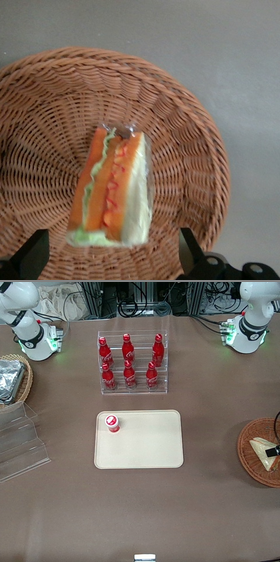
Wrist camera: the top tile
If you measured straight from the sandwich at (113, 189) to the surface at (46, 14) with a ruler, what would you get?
198 mm

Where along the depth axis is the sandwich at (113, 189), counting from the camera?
174 mm

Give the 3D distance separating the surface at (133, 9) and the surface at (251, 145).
212 mm

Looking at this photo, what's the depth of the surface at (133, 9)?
243 mm

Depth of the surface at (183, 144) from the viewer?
257 mm

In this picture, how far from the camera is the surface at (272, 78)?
265 mm

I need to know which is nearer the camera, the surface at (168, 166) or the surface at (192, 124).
the surface at (192, 124)

